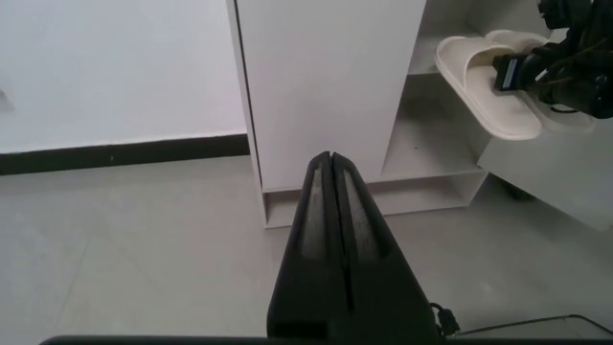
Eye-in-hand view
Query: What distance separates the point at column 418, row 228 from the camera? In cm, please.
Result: About 60.6 centimetres.
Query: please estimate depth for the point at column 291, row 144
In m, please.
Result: The point at column 291, row 144 sits about 0.443 metres away.
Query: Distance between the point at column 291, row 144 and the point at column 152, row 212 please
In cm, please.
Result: Somewhere around 34.2 centimetres.
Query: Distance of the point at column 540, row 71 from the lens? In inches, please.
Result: Estimated at 11.6 inches.
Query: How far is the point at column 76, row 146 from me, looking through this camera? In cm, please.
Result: Estimated at 63.5 centimetres.
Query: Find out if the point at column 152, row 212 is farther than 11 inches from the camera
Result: yep
